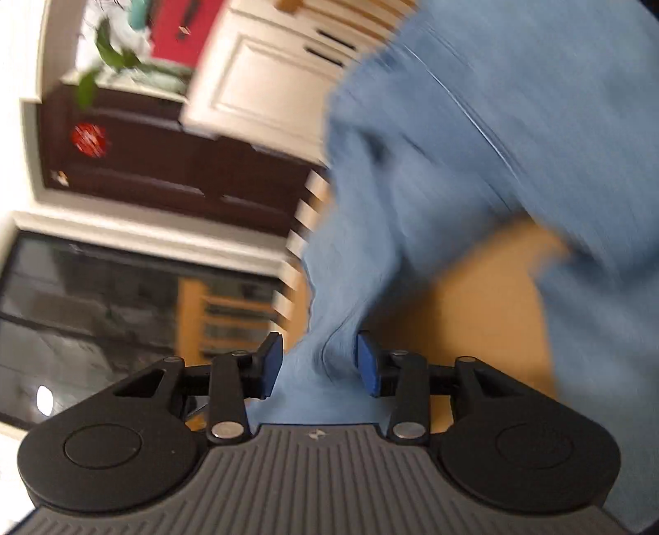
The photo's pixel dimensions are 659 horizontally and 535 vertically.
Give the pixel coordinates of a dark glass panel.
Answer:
(82,313)

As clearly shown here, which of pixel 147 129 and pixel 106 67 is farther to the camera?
pixel 147 129

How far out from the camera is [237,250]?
2.065 m

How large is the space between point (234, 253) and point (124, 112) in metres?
1.209

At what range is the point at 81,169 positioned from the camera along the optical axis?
1411mm

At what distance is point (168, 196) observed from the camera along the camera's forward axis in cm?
178.0

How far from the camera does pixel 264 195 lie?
1.899 m

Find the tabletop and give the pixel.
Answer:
[461,296]

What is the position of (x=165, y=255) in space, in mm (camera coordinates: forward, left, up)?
(1885, 1079, 134)

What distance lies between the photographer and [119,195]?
167.1 centimetres

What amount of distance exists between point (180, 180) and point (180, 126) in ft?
1.313

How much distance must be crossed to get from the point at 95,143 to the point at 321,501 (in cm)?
201.1

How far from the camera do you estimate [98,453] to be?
4.0 centimetres

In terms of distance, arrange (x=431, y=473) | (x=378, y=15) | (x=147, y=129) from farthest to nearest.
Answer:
(x=147, y=129) > (x=378, y=15) > (x=431, y=473)

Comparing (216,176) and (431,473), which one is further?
(216,176)

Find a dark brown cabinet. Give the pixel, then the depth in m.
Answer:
[164, 164], 1.570 m

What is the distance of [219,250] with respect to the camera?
202.5 centimetres

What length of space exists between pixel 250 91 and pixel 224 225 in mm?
1322

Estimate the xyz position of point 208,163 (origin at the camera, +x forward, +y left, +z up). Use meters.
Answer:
(1.634, 0.682, 0.653)

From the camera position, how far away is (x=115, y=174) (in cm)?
153.2
